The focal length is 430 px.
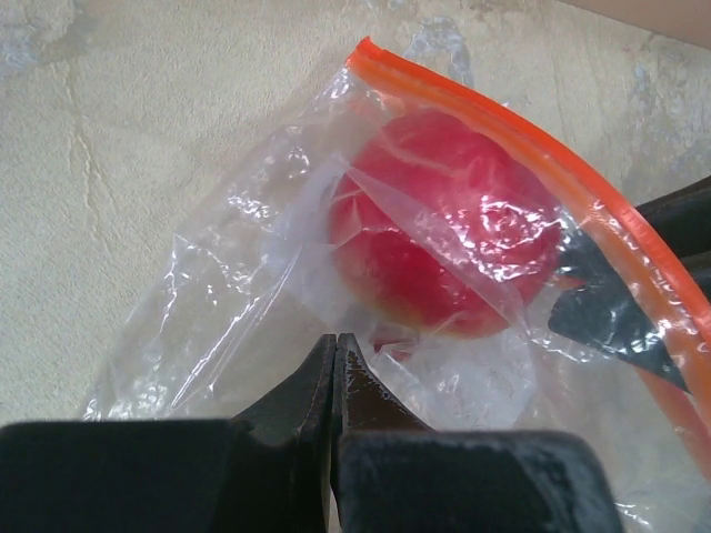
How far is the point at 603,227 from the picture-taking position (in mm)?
105

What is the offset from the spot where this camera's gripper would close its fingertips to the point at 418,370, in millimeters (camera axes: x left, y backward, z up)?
(-32, -31, -17)

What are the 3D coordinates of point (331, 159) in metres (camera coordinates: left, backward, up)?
(0.011, -0.167, 0.043)

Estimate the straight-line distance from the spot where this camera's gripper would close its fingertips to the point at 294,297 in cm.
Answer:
2.6

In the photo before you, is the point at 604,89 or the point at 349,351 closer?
the point at 349,351

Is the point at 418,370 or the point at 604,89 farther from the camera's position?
the point at 604,89

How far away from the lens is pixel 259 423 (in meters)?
0.074

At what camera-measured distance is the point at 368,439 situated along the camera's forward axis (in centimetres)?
3.2

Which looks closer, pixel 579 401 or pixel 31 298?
pixel 31 298

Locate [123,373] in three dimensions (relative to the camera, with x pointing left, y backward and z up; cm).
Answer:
(7.8, -14.1, -3.4)

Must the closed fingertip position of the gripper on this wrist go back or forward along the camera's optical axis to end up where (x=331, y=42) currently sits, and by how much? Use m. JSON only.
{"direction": "forward", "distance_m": 0.023}

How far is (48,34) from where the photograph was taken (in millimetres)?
138

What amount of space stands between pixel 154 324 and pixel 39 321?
0.033 m

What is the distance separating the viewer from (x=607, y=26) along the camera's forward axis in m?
0.224

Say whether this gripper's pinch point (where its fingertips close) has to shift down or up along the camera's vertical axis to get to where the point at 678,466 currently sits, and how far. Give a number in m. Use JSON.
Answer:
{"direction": "down", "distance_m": 0.082}

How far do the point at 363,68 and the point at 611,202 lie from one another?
0.302ft

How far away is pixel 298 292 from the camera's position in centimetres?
16.2

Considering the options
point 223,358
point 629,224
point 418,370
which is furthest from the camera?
point 418,370

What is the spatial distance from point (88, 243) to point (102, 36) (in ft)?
0.229

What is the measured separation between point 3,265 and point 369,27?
0.157 meters

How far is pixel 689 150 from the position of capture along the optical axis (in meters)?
0.243

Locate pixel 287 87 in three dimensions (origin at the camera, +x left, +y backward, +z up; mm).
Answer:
(28, -164, 70)

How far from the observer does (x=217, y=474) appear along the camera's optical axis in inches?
1.26

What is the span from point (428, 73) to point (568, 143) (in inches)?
4.28

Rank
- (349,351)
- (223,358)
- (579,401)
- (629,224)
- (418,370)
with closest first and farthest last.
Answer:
(629,224) < (349,351) < (223,358) < (418,370) < (579,401)

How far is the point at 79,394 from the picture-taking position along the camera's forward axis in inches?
5.37

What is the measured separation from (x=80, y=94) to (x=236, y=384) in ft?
0.361
